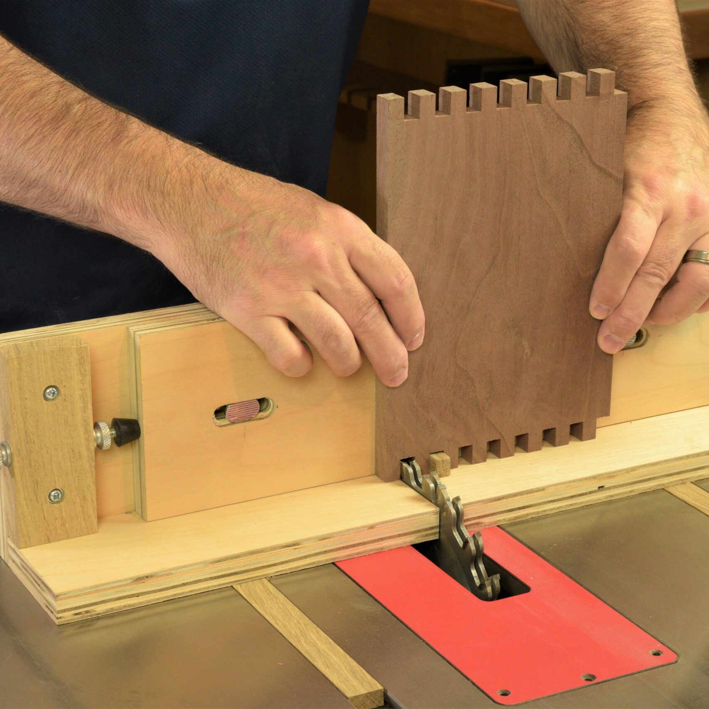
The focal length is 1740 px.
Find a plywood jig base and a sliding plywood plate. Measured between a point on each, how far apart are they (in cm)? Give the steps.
Plywood jig base: pixel (372, 512), depth ≈ 99.6 cm
Sliding plywood plate: pixel (239, 422), depth ≈ 98.6 cm
Gap in the image plane ≈ 9.2 cm
Depth gap = 99.6 - 98.6 = 1.0 cm
Total distance = √(gap in the image plane² + depth gap²) = √(9.2² + 1.0²) = 9.3 cm
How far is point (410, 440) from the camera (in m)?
1.03
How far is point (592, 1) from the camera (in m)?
1.30
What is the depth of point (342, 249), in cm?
96.1
